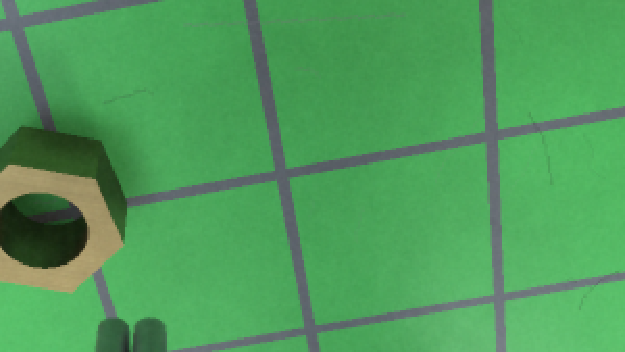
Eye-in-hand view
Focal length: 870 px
From this vantage point, how far off is the point at <461, 90>? A rough figure will do.
about 20 centimetres

Give the 3D distance separating the point at <538, 13> and the nut seen at <36, 242>. A rough figure will do.
about 13 centimetres

What is the distance between the camera and the nut seen at <36, 242>? A rough figure will do.
about 20 centimetres

Distance of the point at <538, 13> from the lens? A rough figure will do.
about 20 centimetres

